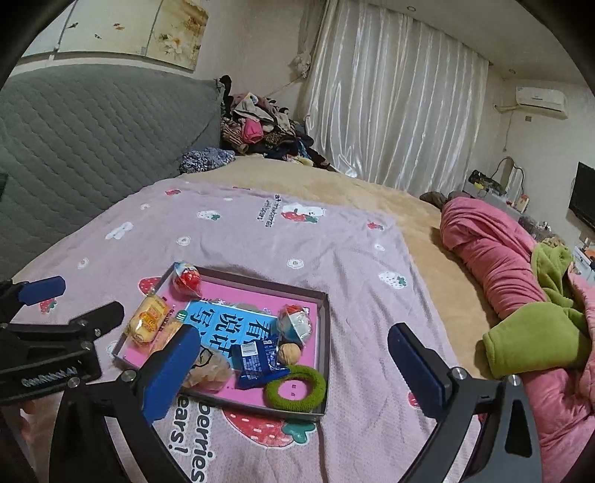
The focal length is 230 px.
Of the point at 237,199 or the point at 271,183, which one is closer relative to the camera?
the point at 237,199

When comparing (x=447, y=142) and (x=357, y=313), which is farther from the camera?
(x=447, y=142)

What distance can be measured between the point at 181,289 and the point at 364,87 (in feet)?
8.30

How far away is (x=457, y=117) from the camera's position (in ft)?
6.00

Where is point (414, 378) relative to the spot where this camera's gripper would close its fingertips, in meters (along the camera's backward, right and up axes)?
(0.053, 0.048, -0.013)

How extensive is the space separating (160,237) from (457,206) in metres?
0.98

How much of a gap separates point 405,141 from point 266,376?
269.4cm

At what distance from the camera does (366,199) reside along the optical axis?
3.502ft

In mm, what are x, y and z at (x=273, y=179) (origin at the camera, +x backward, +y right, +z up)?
(-1070, -110, 393)

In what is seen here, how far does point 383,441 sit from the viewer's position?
0.21 metres

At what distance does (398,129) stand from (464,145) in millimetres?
996

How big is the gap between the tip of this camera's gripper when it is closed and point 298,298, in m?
0.29

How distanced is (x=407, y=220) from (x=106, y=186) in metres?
1.26

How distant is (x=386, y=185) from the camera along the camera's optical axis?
2.41 m

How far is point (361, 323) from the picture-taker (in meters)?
0.40

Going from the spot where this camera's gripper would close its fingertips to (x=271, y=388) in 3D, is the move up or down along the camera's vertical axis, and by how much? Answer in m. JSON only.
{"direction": "down", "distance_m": 0.127}

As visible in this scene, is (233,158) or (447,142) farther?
(447,142)

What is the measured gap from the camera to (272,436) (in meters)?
0.22

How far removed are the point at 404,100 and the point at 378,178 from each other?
101.9 cm

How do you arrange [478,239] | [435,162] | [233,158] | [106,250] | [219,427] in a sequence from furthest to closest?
[435,162]
[233,158]
[478,239]
[106,250]
[219,427]

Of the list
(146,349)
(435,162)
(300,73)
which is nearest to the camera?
(146,349)

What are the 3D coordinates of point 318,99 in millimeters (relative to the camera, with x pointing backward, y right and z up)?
(-1971, 246, 1694)

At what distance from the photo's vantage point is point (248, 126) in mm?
1495

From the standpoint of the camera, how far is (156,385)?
6.1 centimetres

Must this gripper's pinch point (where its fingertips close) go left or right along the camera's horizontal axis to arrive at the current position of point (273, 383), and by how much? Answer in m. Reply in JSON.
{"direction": "left", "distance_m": 0.030}

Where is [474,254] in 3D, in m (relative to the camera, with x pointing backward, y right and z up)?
(-0.598, 0.605, 0.017)

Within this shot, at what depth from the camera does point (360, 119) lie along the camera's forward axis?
79.11 inches
